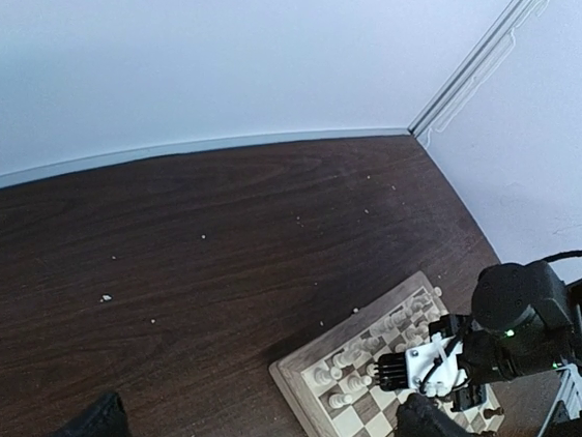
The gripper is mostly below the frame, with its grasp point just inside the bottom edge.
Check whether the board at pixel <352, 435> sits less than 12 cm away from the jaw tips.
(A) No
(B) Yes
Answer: A
